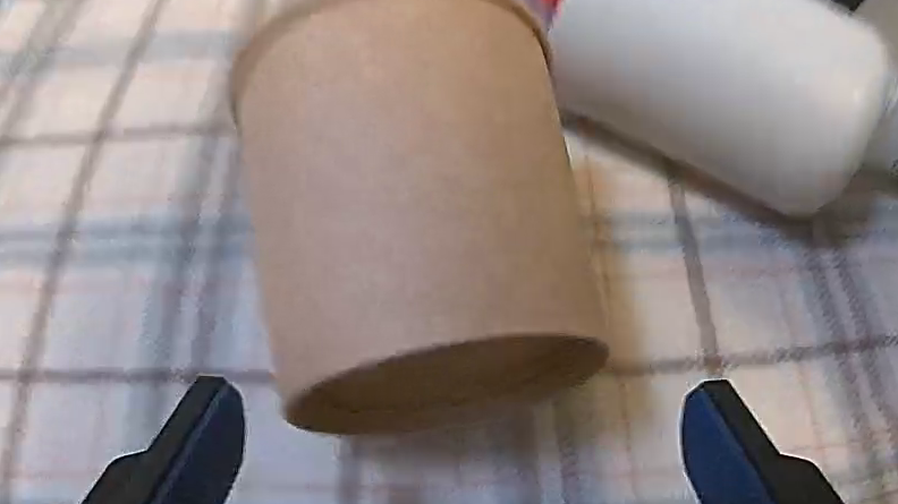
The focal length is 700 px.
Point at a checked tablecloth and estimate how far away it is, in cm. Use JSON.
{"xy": [53, 289], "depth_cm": 19.2}
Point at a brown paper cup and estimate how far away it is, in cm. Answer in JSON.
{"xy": [412, 189], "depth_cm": 13.2}
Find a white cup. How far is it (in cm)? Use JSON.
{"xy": [713, 79], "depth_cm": 19.2}
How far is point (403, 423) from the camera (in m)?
0.159
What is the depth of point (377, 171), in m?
0.133
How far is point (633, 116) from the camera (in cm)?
21.1
